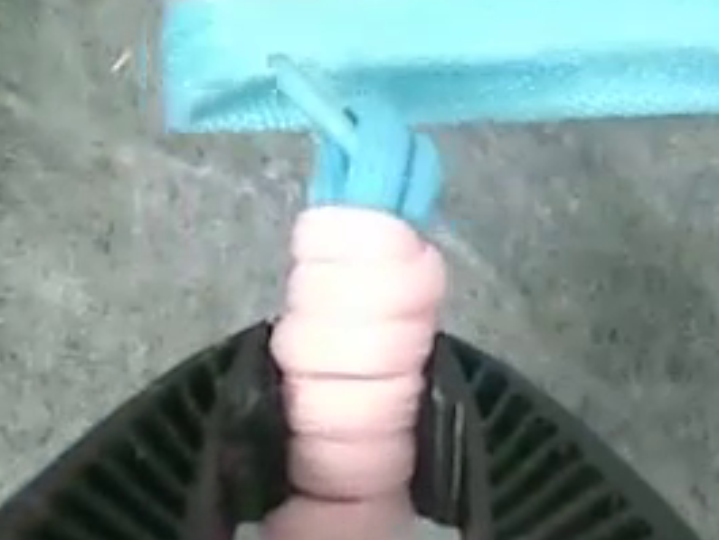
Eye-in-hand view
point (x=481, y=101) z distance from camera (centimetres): 18
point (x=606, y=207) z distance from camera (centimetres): 22
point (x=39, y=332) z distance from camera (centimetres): 21
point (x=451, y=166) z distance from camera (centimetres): 21
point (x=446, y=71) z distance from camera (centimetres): 17
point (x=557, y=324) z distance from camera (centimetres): 22
